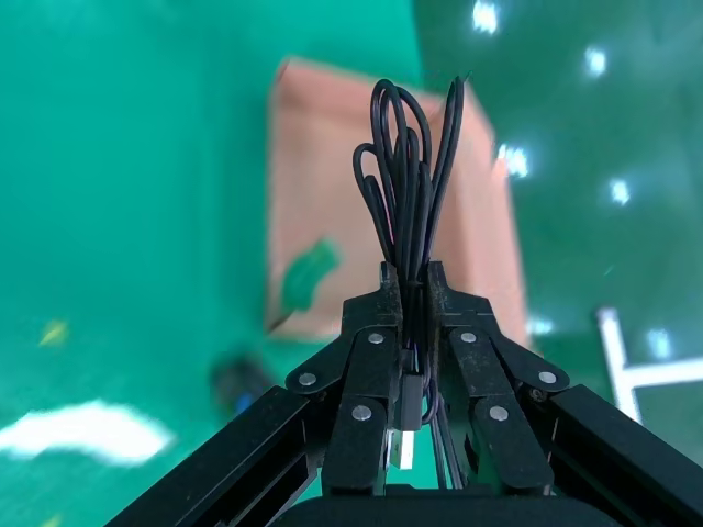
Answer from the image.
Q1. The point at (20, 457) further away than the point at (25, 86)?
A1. nope

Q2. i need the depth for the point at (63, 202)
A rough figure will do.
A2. about 382 mm

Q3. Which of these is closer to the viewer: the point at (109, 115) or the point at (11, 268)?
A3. the point at (11, 268)

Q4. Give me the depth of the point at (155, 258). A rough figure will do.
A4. about 396 mm

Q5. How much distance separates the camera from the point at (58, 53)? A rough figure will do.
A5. about 417 mm

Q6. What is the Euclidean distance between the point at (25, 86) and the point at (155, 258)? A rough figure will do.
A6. about 172 mm

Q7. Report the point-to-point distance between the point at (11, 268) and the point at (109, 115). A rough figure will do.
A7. about 148 mm

